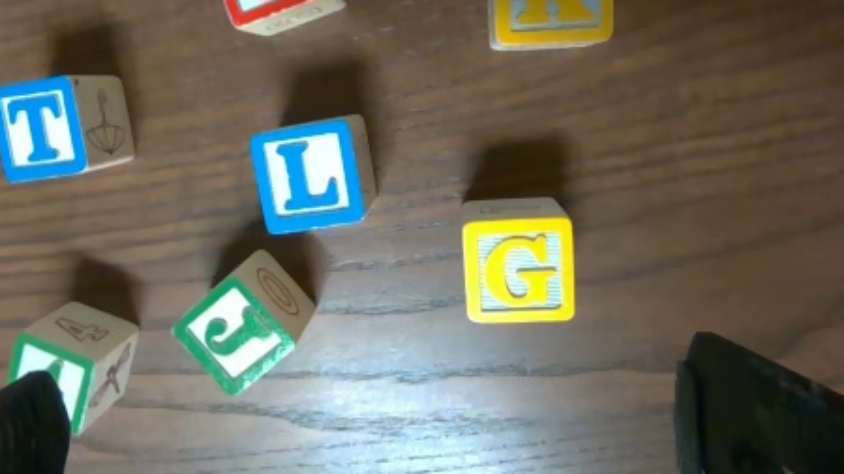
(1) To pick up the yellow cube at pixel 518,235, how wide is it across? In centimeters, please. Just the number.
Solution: 3.0
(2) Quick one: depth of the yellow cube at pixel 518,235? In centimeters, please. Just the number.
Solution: 17.0
